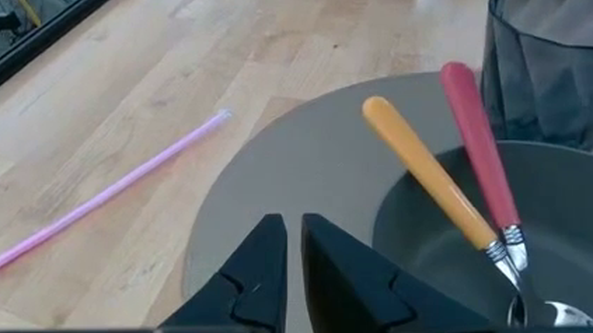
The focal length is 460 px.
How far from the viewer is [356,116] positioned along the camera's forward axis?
0.382 m

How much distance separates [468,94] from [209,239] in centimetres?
18.2

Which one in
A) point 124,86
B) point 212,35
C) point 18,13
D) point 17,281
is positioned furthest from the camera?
point 18,13

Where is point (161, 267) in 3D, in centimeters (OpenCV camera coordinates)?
(-8.7, 6.6, 28.8)

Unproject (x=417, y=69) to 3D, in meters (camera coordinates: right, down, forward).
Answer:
(0.109, -0.089, 0.426)

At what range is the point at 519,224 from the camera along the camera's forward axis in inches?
9.74

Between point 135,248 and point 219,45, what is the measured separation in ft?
0.865

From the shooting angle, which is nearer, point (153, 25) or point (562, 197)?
point (562, 197)

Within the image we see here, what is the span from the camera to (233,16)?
530 millimetres

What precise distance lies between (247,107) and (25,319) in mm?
236

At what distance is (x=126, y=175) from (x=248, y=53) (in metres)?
0.192

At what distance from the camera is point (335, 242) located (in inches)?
3.52

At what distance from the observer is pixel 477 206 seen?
0.266 m

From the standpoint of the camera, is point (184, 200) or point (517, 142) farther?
point (184, 200)

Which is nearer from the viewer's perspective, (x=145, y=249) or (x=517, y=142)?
(x=517, y=142)

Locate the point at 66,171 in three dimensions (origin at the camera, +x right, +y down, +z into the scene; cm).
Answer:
(-19.1, 0.4, 35.9)

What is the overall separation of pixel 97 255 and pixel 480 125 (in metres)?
0.251

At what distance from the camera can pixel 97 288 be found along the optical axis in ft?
0.915

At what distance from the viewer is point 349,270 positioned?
0.077 m

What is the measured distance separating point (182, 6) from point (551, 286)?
1.615ft

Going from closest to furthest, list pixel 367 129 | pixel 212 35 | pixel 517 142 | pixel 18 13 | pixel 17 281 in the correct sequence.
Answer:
pixel 517 142, pixel 17 281, pixel 367 129, pixel 212 35, pixel 18 13

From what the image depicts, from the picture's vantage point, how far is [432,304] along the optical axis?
0.219 ft

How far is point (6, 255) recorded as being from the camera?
0.975 ft
